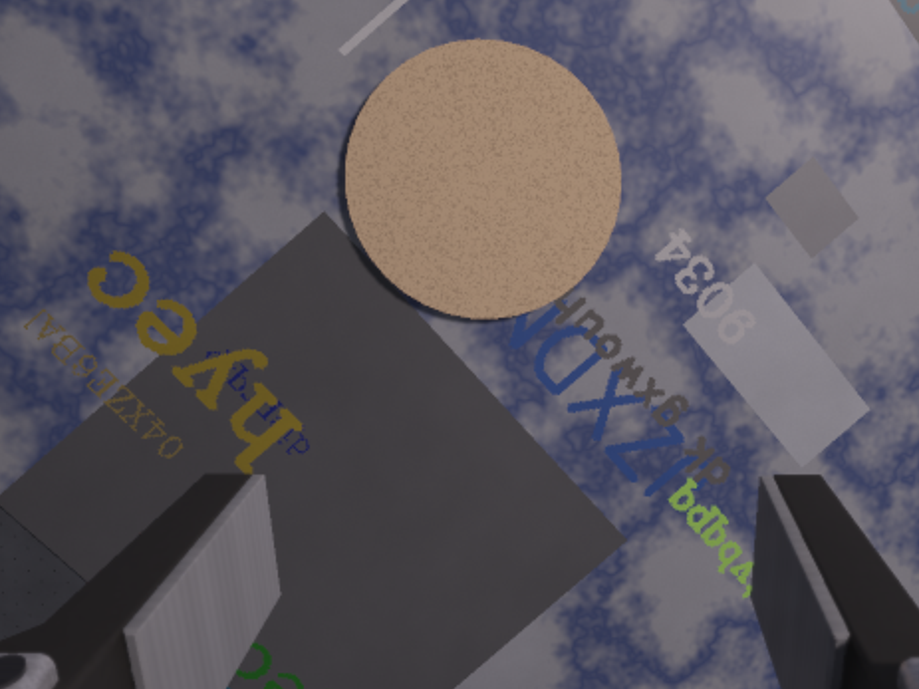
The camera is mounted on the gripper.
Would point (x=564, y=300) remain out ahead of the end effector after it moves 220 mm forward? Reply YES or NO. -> NO
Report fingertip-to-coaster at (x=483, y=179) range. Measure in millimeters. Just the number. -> 165
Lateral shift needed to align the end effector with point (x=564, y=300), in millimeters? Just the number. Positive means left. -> -5
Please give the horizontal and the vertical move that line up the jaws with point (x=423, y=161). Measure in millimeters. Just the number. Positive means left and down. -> (+42, -40)
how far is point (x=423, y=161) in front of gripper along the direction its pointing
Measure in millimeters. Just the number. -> 158
